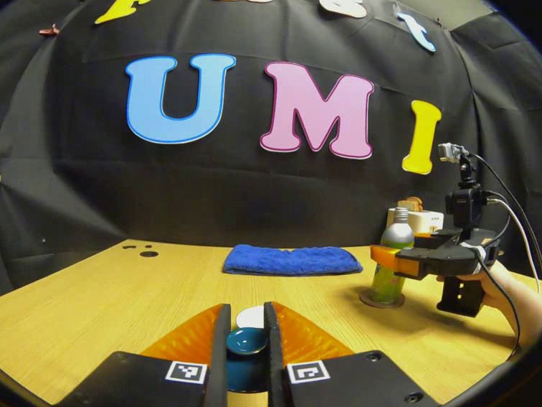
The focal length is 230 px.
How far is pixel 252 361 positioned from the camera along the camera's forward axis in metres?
0.08

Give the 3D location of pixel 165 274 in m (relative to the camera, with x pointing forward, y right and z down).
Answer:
(0.456, -0.233, 0.184)

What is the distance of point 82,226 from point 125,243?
175 millimetres

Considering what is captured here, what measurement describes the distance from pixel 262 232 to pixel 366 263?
0.34m

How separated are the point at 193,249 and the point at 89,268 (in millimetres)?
329

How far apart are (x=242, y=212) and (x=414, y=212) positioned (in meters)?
0.58

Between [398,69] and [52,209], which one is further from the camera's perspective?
[398,69]

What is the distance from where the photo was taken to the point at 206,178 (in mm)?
635

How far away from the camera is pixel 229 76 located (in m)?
0.57

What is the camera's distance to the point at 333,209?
72.5 centimetres

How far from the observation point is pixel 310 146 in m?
0.66

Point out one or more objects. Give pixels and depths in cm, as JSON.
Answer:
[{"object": "bottle", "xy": [398, 235], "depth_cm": 34.5}, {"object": "folded blue towel", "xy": [290, 260], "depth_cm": 58.0}, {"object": "wooden table", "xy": [89, 303], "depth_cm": 25.1}, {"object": "dark teal teacup lid", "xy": [247, 341], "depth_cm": 8.7}]

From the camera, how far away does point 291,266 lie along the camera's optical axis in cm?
54.3

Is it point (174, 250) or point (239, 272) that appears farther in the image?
point (174, 250)

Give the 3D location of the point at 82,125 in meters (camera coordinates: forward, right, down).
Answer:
(0.500, -0.585, -0.280)

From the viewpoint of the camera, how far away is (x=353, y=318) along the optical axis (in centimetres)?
32.6

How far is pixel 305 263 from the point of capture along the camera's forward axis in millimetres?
563
